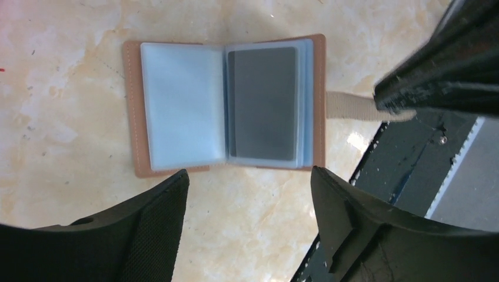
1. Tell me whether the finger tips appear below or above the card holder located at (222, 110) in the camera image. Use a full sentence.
In the camera image, the finger tips are below the card holder located at (222, 110).
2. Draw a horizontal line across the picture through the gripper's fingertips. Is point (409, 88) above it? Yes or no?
Yes.
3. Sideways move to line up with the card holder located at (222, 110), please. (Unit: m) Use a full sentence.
Measured sideways from the fingers, the position of the card holder located at (222, 110) is 0.027 m to the left.
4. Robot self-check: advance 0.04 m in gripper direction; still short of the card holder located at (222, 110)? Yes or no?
yes
